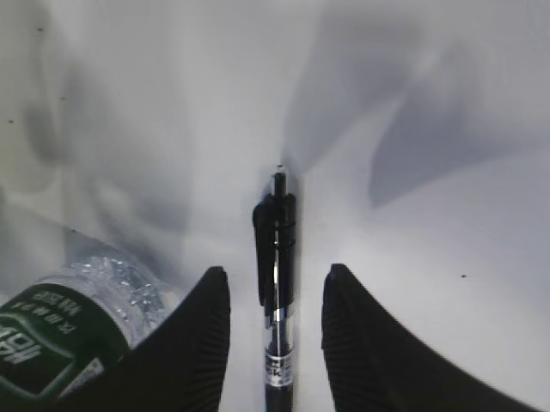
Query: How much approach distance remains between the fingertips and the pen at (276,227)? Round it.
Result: Roughly 3 cm.
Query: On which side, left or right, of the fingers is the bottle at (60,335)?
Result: Left for the bottle at (60,335).
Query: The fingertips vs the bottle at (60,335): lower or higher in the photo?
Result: In the photo, the fingertips appear higher than the bottle at (60,335).
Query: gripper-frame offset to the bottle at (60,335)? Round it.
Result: Move 7 cm left, 3 cm down and 2 cm forward.
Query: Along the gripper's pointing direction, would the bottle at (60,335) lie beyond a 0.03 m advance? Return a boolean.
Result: false
